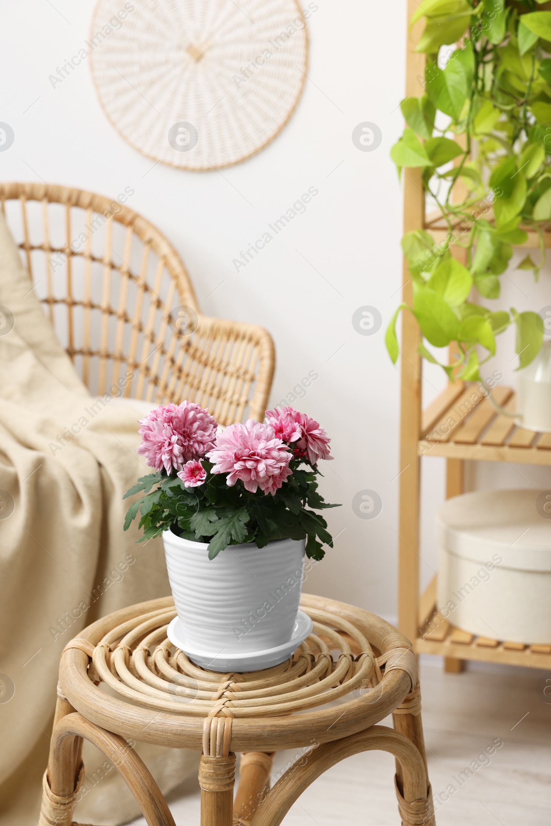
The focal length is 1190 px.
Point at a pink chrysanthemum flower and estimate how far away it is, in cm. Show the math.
Position in the image: (251, 457)
Edge pixels: (216, 439), (290, 475)
Apparent span = √((290 − 216)² + (475 − 439)²) = 82 px
True span ≈ 8.2 cm
Depth = focal length × true span / apparent span = 1190 × 8.2 / 82 = 119.0 cm
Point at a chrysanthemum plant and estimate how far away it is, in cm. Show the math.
Position in the image: (231, 479)
Edge pixels: (142, 477), (337, 505)
Apparent span = √((337 − 142)² + (505 − 477)²) = 197 px
True span ≈ 20.5 cm
Depth = focal length × true span / apparent span = 1190 × 20.5 / 197 = 123.8 cm
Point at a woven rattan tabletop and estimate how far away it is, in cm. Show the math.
Position in the image: (239, 699)
Edge pixels: (60, 684), (415, 679)
Apparent span = √((415 − 60)² + (684 − 679)²) = 355 px
True span ≈ 37.1 cm
Depth = focal length × true span / apparent span = 1190 × 37.1 / 355 = 124.4 cm
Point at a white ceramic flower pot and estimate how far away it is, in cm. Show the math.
Position in the image: (234, 598)
Edge pixels: (173, 595), (298, 601)
Apparent span = √((298 − 173)² + (601 − 595)²) = 125 px
True span ≈ 13.2 cm
Depth = focal length × true span / apparent span = 1190 × 13.2 / 125 = 125.7 cm
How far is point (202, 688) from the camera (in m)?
1.222
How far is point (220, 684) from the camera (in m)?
1.225
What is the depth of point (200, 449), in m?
1.249
